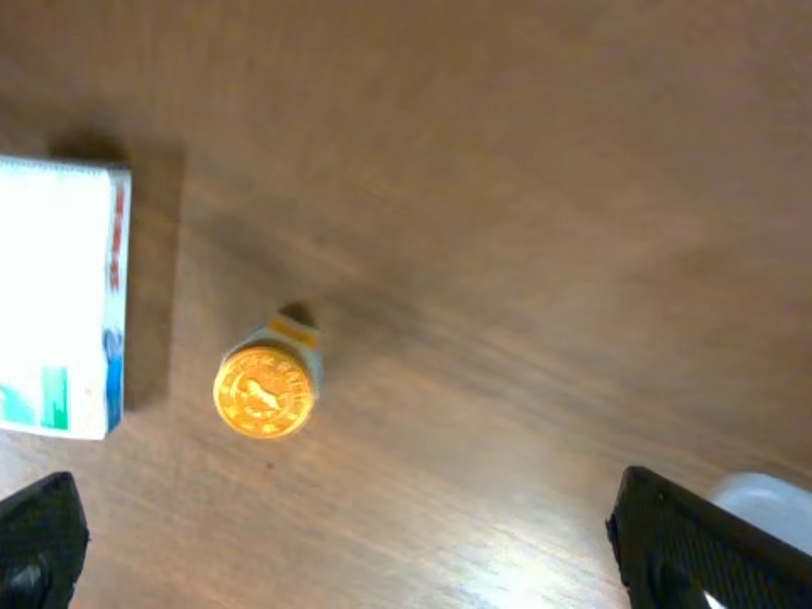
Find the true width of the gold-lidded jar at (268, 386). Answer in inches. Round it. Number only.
2
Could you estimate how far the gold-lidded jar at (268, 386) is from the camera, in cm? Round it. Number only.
21
